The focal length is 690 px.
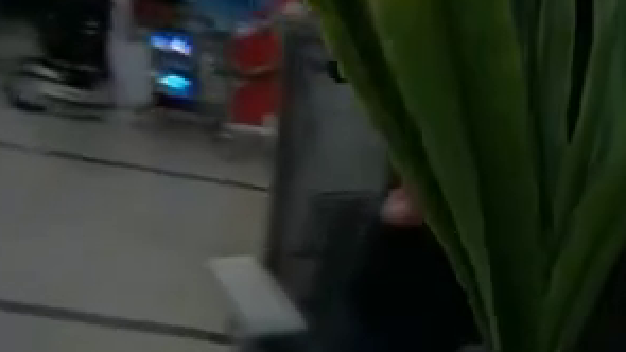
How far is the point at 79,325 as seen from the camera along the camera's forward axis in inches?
95.48

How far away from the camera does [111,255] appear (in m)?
2.990

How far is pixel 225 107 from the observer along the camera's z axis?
4946 millimetres

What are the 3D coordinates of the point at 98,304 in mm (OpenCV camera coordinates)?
(-738, 460, 2582)

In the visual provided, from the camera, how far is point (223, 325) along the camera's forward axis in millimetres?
2508

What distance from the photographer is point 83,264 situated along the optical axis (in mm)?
2877

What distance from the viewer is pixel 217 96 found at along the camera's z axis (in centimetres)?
494.4

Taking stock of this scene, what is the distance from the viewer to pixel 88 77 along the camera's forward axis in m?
5.105

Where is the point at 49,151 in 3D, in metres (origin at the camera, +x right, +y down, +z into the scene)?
(-1.398, -0.112, 4.163)

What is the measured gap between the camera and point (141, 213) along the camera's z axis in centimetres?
347.6

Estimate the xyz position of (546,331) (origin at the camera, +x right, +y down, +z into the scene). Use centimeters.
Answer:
(3.0, 2.0, 8.3)

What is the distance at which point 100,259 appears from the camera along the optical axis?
2.937 meters
